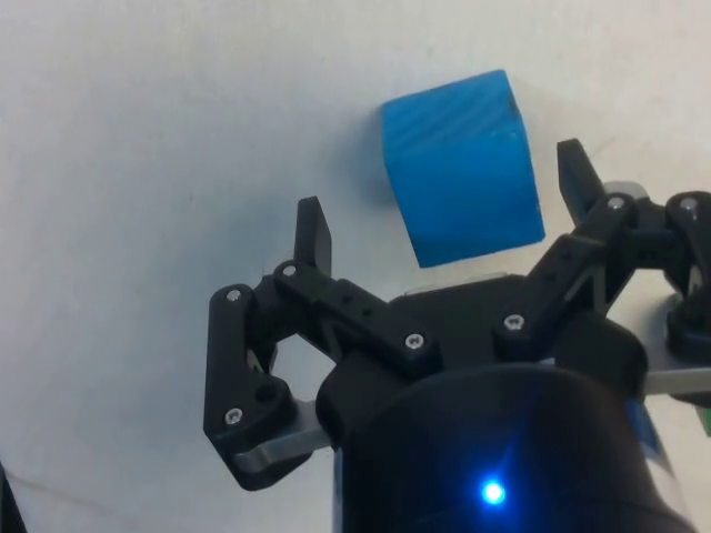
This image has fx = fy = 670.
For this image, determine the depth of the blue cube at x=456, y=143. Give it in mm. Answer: 230 millimeters
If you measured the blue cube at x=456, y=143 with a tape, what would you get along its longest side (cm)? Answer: 6.8 centimeters
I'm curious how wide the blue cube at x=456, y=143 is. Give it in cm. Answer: 4.8 centimeters
